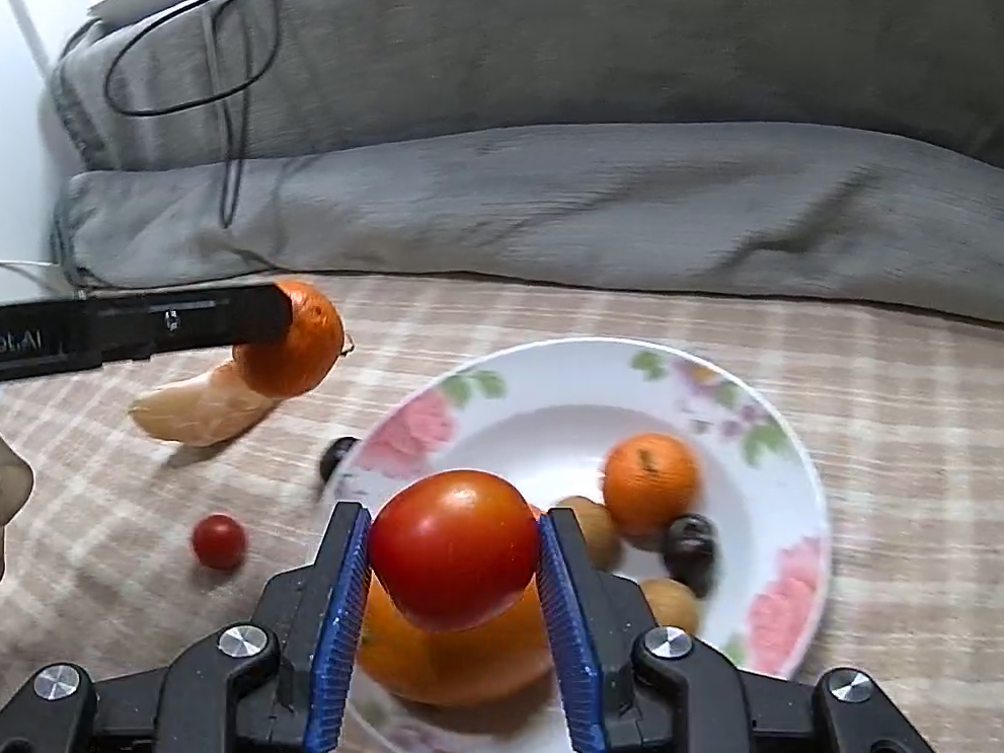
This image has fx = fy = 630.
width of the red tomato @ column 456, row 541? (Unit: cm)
I'd say 3.2 centimeters.
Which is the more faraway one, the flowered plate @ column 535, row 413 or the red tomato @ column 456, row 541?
The flowered plate, by depth.
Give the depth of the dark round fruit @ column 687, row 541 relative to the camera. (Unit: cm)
Looks like 18.6 centimeters.
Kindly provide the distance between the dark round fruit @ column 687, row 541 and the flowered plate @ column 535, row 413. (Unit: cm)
It comes to 8.8 centimeters.
